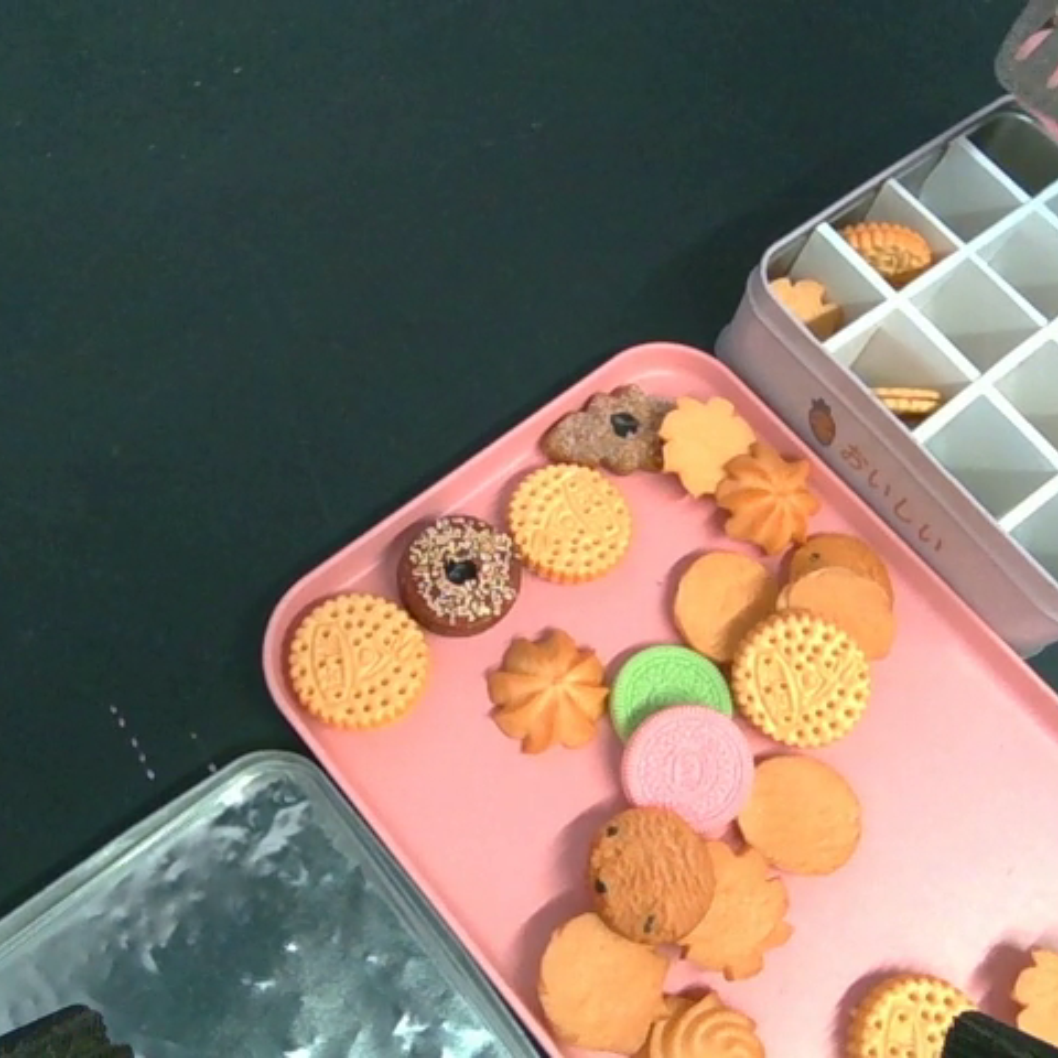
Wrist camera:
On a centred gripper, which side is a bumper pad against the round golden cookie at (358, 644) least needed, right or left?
right
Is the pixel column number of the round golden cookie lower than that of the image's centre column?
yes
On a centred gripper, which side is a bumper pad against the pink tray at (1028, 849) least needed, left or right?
left
